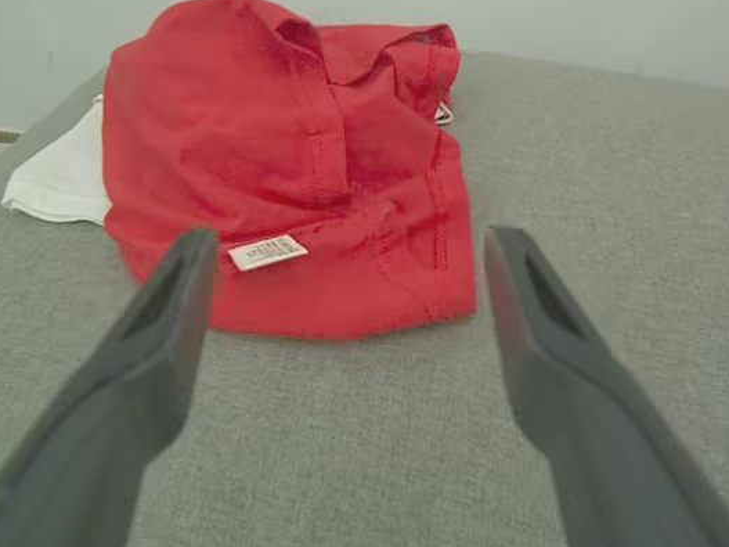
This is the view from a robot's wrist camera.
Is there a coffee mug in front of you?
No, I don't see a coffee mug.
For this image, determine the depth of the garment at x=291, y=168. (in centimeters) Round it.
31 centimetres
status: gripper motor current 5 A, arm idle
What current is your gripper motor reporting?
My gripper motor is reporting 5 A.
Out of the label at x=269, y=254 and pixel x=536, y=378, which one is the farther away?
The label at x=269, y=254
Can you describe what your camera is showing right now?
A crumpled red piece of fabric with a small white label lies on a grey woven surface, with some white cloth beside it and my two gripper fingers in the foreground.
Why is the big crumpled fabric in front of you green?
It's actually red, not green.
